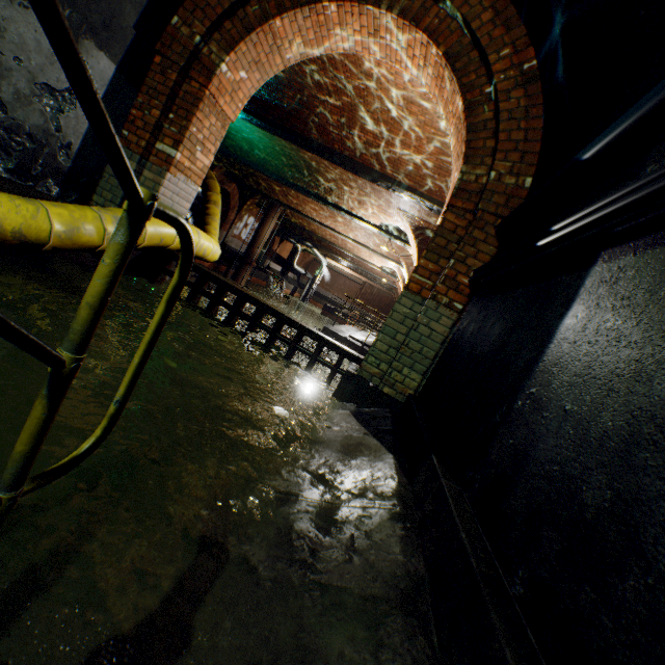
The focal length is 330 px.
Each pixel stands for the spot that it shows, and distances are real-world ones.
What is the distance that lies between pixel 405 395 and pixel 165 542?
274cm

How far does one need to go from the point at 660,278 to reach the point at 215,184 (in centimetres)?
838

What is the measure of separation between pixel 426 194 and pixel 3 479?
359 inches

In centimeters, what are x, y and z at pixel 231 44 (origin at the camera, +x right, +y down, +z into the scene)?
(-119, -338, 389)

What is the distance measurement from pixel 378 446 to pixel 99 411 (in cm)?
179

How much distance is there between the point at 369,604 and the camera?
105cm

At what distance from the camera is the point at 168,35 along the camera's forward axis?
383 cm

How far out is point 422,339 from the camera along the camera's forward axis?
3512 mm

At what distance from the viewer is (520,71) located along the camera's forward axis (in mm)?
3283

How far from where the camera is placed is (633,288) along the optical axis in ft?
3.74

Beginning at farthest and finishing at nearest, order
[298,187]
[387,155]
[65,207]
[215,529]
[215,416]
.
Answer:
[298,187], [387,155], [65,207], [215,416], [215,529]

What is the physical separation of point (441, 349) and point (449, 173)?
5532 millimetres

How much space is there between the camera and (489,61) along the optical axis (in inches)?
131

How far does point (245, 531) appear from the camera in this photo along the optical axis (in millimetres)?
1368

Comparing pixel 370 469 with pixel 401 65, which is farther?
pixel 401 65

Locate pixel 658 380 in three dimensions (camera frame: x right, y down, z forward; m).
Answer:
(0.84, 0.12, 0.86)

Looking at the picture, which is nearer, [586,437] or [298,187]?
[586,437]

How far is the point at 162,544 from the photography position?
3.85ft

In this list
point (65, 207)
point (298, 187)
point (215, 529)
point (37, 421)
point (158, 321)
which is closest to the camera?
point (37, 421)

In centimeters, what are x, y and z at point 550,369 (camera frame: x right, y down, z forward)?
(90, 15, 137)

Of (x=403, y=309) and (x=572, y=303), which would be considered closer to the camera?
(x=572, y=303)

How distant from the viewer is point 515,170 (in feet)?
10.9

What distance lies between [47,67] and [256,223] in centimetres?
2676
